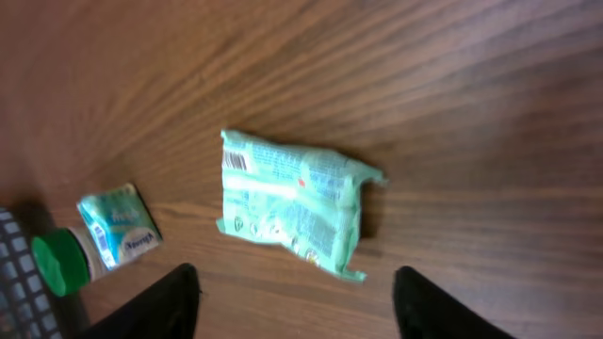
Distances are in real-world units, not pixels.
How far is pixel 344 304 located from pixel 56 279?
28.7 cm

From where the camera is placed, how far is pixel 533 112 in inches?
5.17

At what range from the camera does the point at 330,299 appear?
0.731ft

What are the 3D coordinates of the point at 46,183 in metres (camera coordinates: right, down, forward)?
(-0.405, 0.024, 0.486)

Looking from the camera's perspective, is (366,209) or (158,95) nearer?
(366,209)

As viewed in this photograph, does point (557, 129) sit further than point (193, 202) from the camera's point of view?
No

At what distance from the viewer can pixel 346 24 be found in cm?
16.6

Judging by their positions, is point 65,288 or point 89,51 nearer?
point 65,288

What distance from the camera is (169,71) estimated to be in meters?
0.26

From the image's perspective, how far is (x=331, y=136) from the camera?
18.8 cm

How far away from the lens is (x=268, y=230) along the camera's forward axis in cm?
20.7

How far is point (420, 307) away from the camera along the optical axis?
0.07 m

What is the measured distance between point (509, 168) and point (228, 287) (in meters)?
0.25

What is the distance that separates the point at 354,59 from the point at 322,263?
116mm

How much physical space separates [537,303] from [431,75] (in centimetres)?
12.4

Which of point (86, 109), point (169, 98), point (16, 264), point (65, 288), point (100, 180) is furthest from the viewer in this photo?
point (16, 264)

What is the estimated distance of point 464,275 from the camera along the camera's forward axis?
0.17 metres

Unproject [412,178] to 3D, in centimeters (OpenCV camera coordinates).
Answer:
(6.2, 0.6, 16.8)

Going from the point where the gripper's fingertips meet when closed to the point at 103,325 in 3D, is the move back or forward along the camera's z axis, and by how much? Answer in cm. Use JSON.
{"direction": "back", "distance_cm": 3.6}

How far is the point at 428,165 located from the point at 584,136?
0.06 metres

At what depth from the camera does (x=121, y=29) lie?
27.7 centimetres

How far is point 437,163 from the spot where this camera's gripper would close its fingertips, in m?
0.10

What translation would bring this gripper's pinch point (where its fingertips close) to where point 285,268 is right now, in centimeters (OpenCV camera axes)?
(-1.0, 4.4, 14.5)

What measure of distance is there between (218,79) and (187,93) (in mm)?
38

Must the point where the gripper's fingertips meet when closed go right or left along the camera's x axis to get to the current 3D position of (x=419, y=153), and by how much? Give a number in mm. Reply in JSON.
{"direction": "right", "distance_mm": 65}

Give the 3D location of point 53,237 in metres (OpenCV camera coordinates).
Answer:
(-0.241, 0.069, 0.297)

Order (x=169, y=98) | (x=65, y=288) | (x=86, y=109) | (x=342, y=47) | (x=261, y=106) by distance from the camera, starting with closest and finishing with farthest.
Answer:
(x=342, y=47) → (x=261, y=106) → (x=169, y=98) → (x=65, y=288) → (x=86, y=109)
